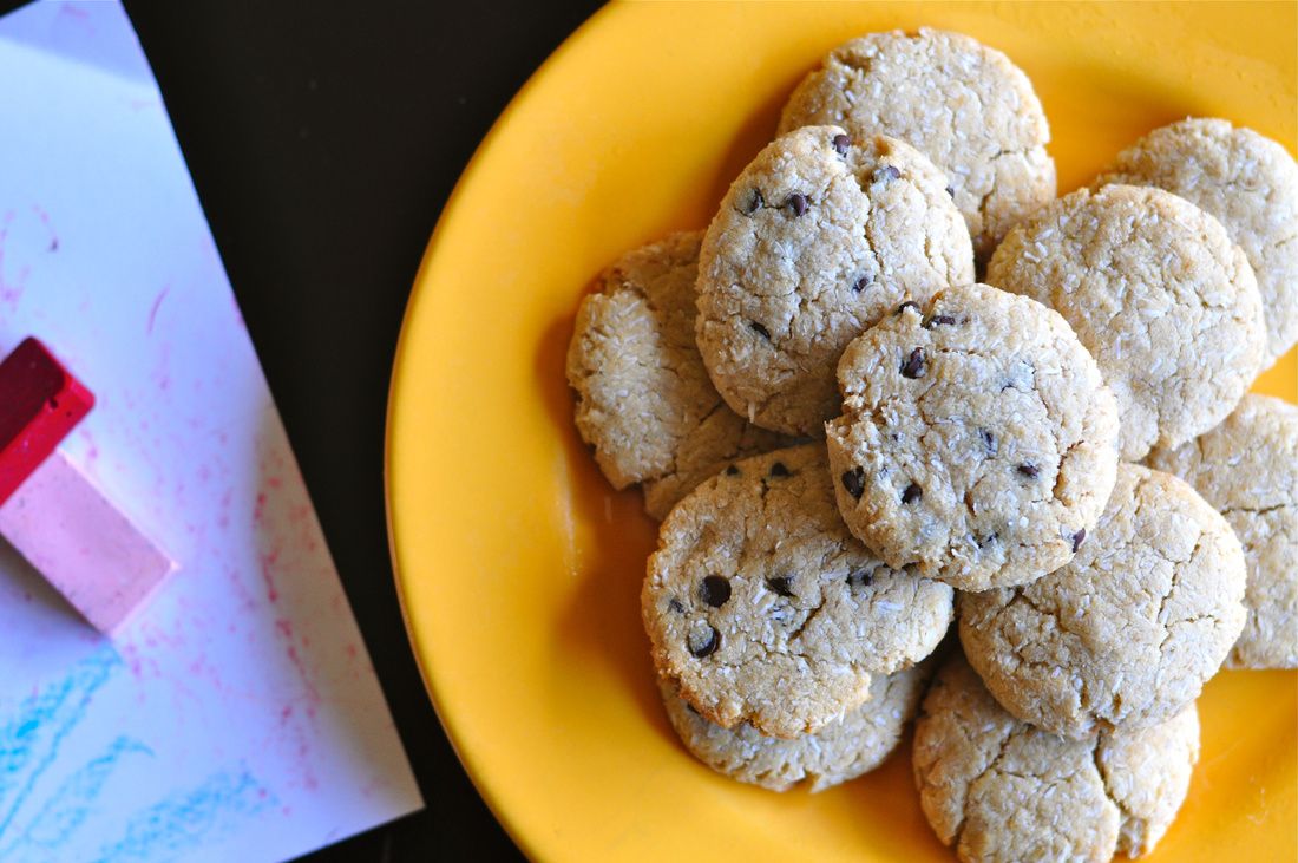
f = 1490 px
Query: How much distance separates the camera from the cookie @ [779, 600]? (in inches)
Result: 11.8 in
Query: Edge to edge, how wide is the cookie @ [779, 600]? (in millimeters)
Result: 60 mm
